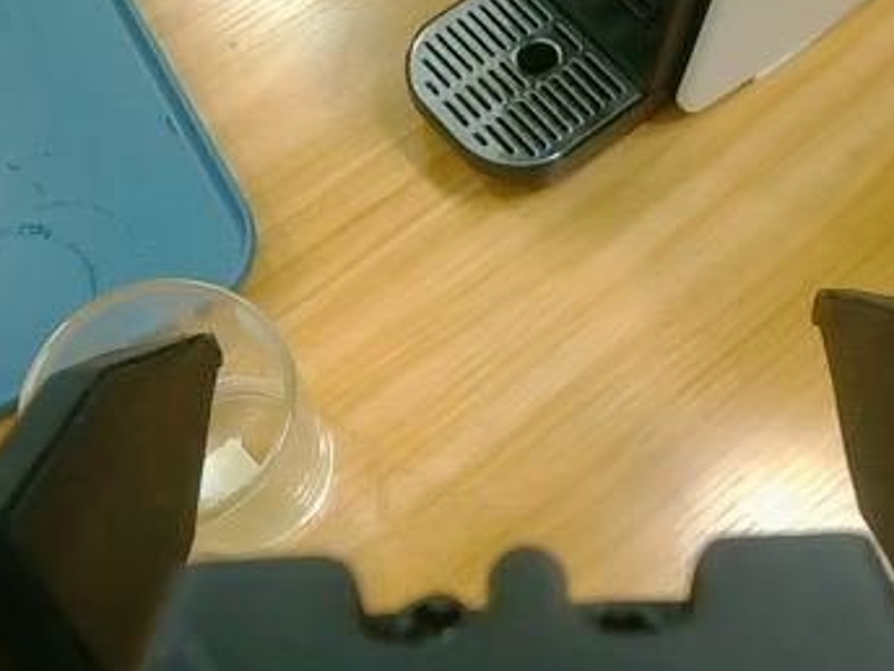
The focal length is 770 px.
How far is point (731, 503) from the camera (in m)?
0.29
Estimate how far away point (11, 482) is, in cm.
7.7
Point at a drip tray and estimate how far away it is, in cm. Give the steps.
Location: (508, 76)
Opposite edges: (443, 15), (578, 145)
Size in the image = sqrt((578 - 443)**2 + (145 - 15)**2) = 187 px
Real size ~ 8.1 cm
Depth = focal length * real size / size in the image = 770 * 8.1 / 187 = 33.4 cm
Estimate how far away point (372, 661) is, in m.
0.05
